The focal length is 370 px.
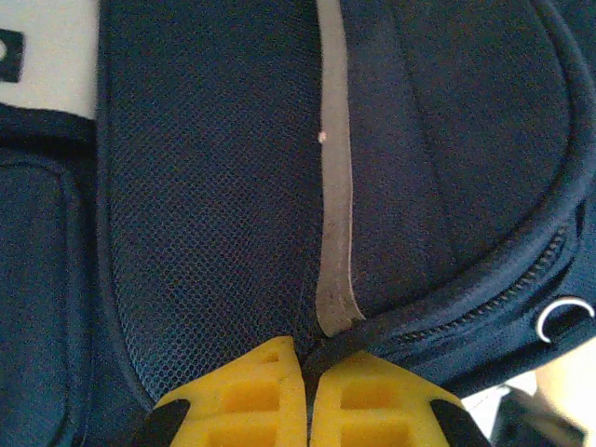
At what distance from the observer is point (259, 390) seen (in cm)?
7.1

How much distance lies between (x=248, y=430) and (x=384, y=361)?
0.033m

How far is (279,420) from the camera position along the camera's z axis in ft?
0.190

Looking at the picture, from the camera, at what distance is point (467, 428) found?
0.183ft

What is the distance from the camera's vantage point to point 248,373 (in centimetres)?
7.3

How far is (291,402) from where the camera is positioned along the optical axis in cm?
6.3

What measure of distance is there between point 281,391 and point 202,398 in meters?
0.014

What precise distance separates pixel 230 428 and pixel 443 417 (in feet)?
0.112

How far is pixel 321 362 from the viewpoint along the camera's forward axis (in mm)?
75

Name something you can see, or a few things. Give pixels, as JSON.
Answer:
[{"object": "backpack", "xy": [205, 186]}]

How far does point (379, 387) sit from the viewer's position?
7.1 cm

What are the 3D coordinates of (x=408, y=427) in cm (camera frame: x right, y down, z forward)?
(1.8, 3.2, 5.8)

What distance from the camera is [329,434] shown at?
5.5cm

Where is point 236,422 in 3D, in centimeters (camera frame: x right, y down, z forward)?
(-1.0, 3.1, 5.8)
